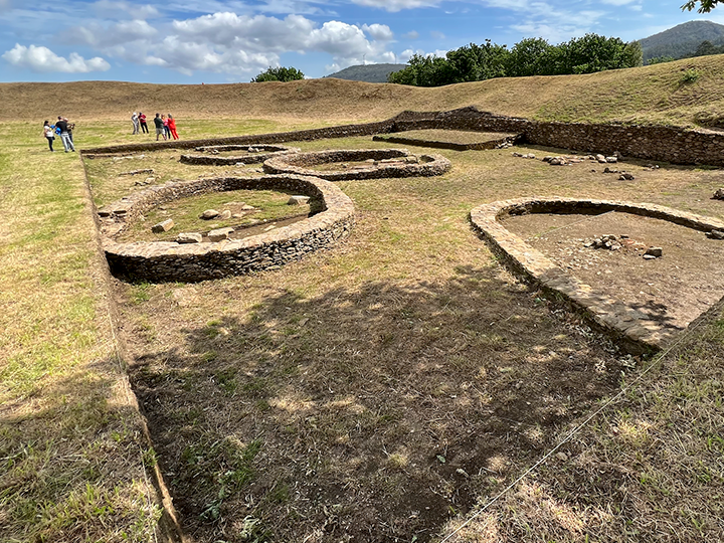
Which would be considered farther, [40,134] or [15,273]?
[40,134]

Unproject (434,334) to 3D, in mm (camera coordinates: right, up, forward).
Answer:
(1001, -843, 5317)

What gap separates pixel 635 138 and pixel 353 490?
1915 cm

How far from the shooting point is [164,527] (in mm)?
2811

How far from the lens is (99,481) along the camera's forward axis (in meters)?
2.94

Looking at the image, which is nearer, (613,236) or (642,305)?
(642,305)

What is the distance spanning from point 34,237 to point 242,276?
383 cm

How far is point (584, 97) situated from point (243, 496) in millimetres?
25364

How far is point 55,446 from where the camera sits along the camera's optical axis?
3242 mm

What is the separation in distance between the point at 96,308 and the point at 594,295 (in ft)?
21.9

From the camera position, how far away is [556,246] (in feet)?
25.7

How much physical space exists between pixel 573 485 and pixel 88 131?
115 feet

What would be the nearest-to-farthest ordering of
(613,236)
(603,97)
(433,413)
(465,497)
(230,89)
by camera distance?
(465,497), (433,413), (613,236), (603,97), (230,89)

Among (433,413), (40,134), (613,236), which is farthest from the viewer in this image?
(40,134)

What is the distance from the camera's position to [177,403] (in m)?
4.61

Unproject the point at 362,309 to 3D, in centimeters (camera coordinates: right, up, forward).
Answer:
(4, -57, 612)

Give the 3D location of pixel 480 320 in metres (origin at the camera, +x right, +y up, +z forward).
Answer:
(1.70, -0.69, 5.55)

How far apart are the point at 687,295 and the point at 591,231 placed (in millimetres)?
3049

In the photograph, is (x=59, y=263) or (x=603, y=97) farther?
(x=603, y=97)

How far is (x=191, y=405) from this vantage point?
14.9 feet

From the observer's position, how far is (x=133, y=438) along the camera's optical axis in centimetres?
333

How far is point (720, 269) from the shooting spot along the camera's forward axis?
632 cm

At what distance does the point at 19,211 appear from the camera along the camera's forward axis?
9.83 metres
